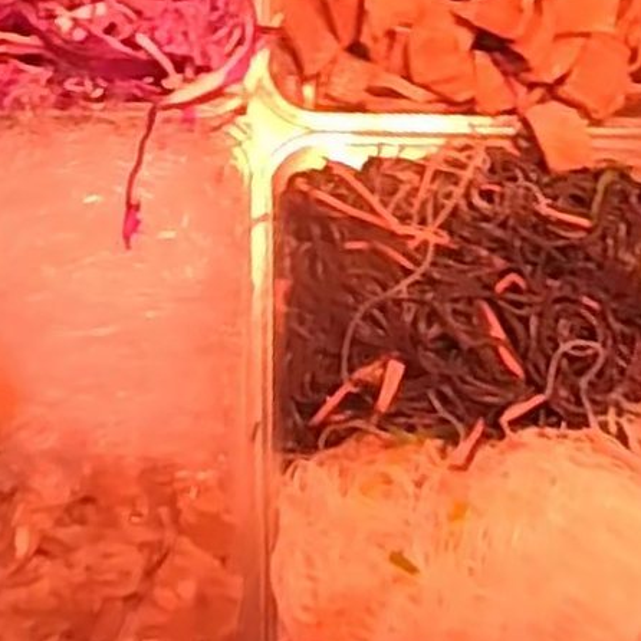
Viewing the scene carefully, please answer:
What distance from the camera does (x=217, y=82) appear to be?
0.554m

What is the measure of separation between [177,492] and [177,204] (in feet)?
0.493

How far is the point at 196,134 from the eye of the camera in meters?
0.564

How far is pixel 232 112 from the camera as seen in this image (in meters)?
0.569

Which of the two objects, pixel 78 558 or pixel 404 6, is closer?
pixel 78 558

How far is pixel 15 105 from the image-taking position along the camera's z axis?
1.796 ft

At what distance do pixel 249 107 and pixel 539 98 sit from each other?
15.9 cm

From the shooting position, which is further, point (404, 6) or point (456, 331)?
point (404, 6)

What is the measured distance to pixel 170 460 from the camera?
0.561m

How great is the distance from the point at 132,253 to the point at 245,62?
12.4cm

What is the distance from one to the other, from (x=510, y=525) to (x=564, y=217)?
157mm

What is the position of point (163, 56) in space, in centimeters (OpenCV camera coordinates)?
(-8.4, -14.0, 54.6)

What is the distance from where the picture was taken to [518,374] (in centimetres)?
57.1

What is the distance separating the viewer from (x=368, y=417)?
1.830ft

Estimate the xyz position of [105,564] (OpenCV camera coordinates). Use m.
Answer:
(-0.110, 0.121, 0.549)

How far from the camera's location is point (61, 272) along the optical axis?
532 millimetres

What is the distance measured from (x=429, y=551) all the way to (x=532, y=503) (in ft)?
0.186

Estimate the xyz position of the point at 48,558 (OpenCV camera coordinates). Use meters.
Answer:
(-0.137, 0.117, 0.540)

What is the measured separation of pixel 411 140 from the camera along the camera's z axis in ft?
1.889

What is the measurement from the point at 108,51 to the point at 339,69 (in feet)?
0.484
